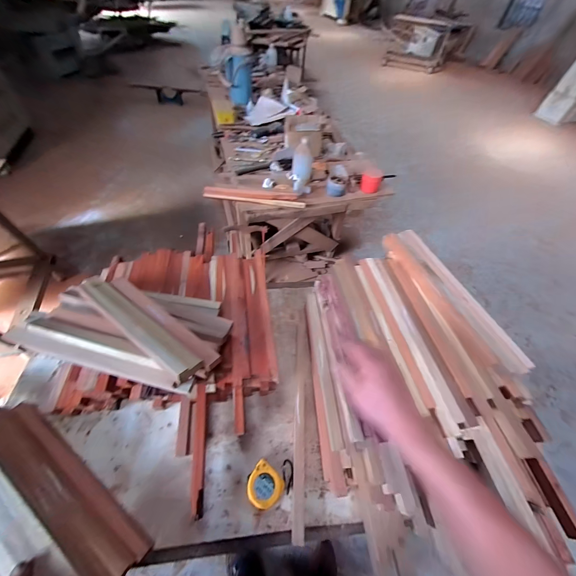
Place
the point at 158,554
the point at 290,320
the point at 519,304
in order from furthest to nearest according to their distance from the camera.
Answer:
the point at 519,304 > the point at 290,320 > the point at 158,554

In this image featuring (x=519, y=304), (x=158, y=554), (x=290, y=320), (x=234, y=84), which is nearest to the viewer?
(x=158, y=554)

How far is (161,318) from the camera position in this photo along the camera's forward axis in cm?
50.2

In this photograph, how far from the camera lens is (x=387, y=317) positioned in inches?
22.42

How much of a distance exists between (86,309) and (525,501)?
92.4 cm

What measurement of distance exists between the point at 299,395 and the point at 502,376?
42.6 cm

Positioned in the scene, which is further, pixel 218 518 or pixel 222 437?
pixel 222 437

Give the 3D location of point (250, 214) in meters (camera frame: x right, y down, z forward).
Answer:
(-0.169, -0.327, 1.105)

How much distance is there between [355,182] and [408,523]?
1219 millimetres

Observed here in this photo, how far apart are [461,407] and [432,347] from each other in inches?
4.70

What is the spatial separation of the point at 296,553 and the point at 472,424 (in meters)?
0.96

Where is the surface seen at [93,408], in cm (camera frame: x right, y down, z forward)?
(-43.0, 26.6, 54.6)

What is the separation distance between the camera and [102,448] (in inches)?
20.63

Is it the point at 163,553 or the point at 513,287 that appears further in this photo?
the point at 513,287

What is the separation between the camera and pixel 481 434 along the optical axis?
1.543ft

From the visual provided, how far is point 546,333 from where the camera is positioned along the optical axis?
1.68 m

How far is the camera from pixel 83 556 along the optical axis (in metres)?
0.40

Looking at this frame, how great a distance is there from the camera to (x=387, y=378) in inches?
13.60

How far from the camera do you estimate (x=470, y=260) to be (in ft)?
6.75

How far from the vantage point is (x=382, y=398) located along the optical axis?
330 mm

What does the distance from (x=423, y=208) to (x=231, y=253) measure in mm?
2371

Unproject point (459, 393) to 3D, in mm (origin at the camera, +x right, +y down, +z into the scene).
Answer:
(329, 203, 474)
